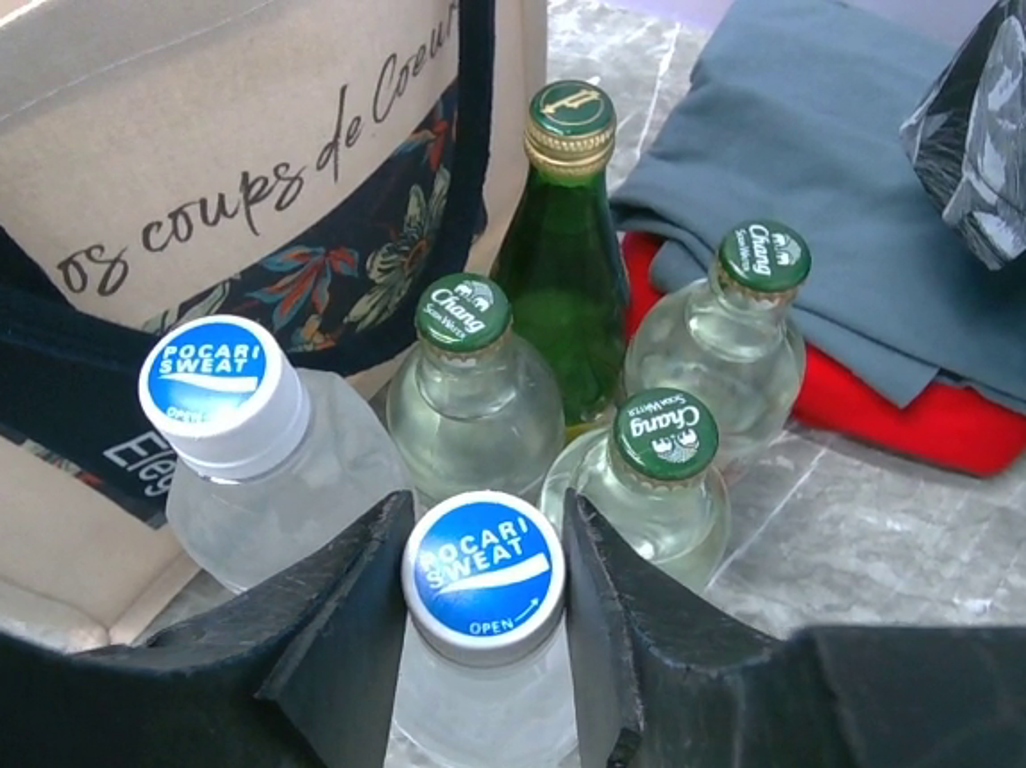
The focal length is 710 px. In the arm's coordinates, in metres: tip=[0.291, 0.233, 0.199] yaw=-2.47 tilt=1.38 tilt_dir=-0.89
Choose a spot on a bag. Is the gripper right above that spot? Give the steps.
Bag: at (272, 161)
Spot straight below the gripper: (485, 511)
Gap right in the picture: about -0.065 m
Gap up in the picture: about 0.109 m
Picture right, in the arm's axes = (cos(yaw), sin(yaw)) = (cos(-2.47), sin(-2.47)) = (-0.783, -0.622)
Picture up, in the arm's axes = (-sin(yaw), cos(yaw)) = (0.622, -0.783)
Move = gap right * picture right + gap up * picture up = -0.065 * (-0.783, -0.622) + 0.109 * (0.622, -0.783) = (0.119, -0.045) m
Target = tip + move = (0.291, 0.233) + (0.119, -0.045) = (0.410, 0.188) m
Length of the move = sqrt(0.119^2 + (-0.045)^2) = 0.127 m
Lined up (within 0.02 m)? 0.127 >= 0.02, so no
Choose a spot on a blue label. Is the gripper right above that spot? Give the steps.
Blue label: at (483, 576)
Spot straight below the gripper: (485, 511)
Gap right in the picture: about 0.001 m
Gap up in the picture: about -0.020 m
Picture right, in the arm's axes = (cos(yaw), sin(yaw)) = (cos(-2.47), sin(-2.47)) = (-0.783, -0.622)
Picture up, in the arm's axes = (-sin(yaw), cos(yaw)) = (0.622, -0.783)
Move = gap right * picture right + gap up * picture up = 0.001 * (-0.783, -0.622) + (-0.020) * (0.622, -0.783) = (-0.013, 0.015) m
Target = tip + move = (0.291, 0.233) + (-0.013, 0.015) = (0.278, 0.248) m
Length of the move = sqrt((-0.013)^2 + 0.015^2) = 0.01985 m
Lined up (within 0.02 m)? 0.01985 < 0.02, so yes
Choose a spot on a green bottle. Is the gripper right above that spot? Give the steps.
Green bottle: at (558, 267)
Spot straight below the gripper: (485, 511)
Gap right in the picture: about 0.019 m
Gap up in the picture: about 0.115 m
Picture right, in the arm's axes = (cos(yaw), sin(yaw)) = (cos(-2.47), sin(-2.47)) = (-0.783, -0.622)
Picture up, in the arm's axes = (-sin(yaw), cos(yaw)) = (0.622, -0.783)
Move = gap right * picture right + gap up * picture up = 0.019 * (-0.783, -0.622) + 0.115 * (0.622, -0.783) = (0.057, -0.102) m
Target = tip + move = (0.291, 0.233) + (0.057, -0.102) = (0.348, 0.131) m
Length of the move = sqrt(0.057^2 + (-0.102)^2) = 0.117 m
Lined up (within 0.02 m)? 0.117 >= 0.02, so no
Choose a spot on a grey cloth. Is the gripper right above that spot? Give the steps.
Grey cloth: at (780, 133)
Spot straight below the gripper: (485, 511)
Gap right in the picture: about 0.147 m
Gap up in the picture: about 0.273 m
Picture right, in the arm's axes = (cos(yaw), sin(yaw)) = (cos(-2.47), sin(-2.47)) = (-0.783, -0.622)
Picture up, in the arm's axes = (-sin(yaw), cos(yaw)) = (0.622, -0.783)
Move = gap right * picture right + gap up * picture up = 0.147 * (-0.783, -0.622) + 0.273 * (0.622, -0.783) = (0.055, -0.305) m
Target = tip + move = (0.291, 0.233) + (0.055, -0.305) = (0.346, -0.072) m
Length of the move = sqrt(0.055^2 + (-0.305)^2) = 0.310 m
Lined up (within 0.02 m)? 0.310 >= 0.02, so no
